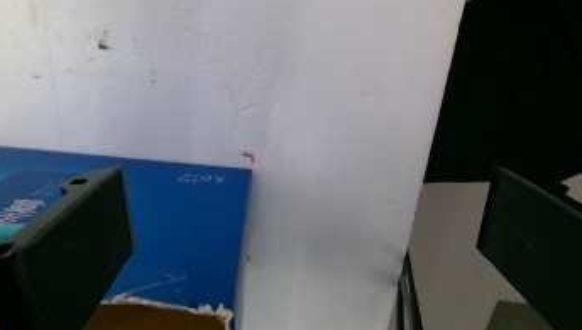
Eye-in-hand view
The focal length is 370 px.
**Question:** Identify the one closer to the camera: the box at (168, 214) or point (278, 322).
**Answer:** the box at (168, 214)

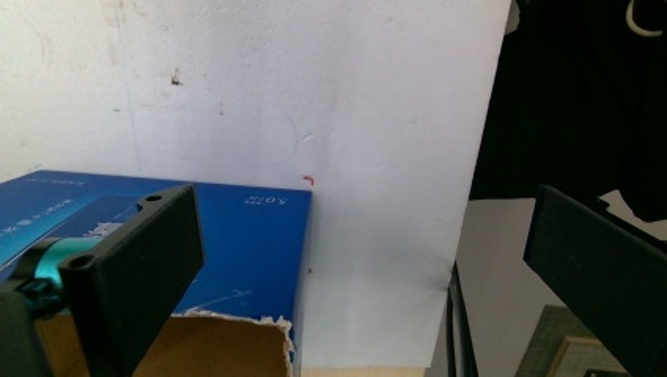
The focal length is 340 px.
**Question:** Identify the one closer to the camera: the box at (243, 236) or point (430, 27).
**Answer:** the box at (243, 236)

